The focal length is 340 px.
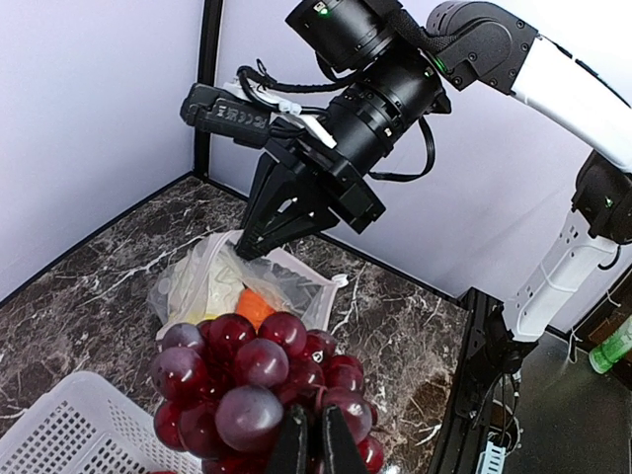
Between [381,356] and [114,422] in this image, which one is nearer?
[114,422]

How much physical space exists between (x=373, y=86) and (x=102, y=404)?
411 mm

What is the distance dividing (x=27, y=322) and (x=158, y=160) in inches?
17.73

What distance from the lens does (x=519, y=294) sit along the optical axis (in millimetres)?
398

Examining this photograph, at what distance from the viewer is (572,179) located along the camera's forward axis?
1.556 feet

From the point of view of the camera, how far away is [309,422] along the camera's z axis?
8.5 cm

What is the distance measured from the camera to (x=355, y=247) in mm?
777

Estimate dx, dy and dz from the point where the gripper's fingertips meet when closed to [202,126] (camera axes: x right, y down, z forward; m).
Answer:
(-0.061, -0.116, 0.084)

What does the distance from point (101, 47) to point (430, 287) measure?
790mm

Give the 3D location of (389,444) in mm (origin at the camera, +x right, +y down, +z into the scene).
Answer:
(115, 288, 403)

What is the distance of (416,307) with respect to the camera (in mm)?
609

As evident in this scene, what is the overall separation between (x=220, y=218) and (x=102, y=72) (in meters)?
0.38

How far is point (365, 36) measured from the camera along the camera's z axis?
20.2 cm

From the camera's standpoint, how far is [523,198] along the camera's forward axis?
1.776ft

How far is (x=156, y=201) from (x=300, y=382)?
68.7 cm

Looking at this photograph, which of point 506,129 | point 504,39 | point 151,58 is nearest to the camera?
point 504,39

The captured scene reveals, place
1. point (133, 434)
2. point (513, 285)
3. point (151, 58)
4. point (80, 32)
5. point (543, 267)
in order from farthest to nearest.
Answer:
point (513, 285)
point (151, 58)
point (80, 32)
point (543, 267)
point (133, 434)

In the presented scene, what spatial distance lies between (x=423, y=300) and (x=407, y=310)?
0.162 feet

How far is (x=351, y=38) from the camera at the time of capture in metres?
0.20

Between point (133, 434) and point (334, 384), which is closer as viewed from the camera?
point (334, 384)

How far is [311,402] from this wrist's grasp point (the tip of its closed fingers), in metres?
0.005

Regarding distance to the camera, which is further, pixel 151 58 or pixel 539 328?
pixel 151 58

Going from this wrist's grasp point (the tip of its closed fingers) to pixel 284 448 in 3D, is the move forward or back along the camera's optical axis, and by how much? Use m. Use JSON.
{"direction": "back", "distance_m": 0.025}

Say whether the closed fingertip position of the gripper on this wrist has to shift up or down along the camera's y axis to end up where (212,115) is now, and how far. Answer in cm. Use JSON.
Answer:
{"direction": "up", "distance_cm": 12.2}

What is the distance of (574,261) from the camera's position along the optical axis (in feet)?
1.01

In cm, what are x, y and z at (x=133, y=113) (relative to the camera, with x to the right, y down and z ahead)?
(-34.4, -24.8, 58.0)

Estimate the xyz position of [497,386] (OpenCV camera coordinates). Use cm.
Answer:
(33.1, 25.9, 48.8)
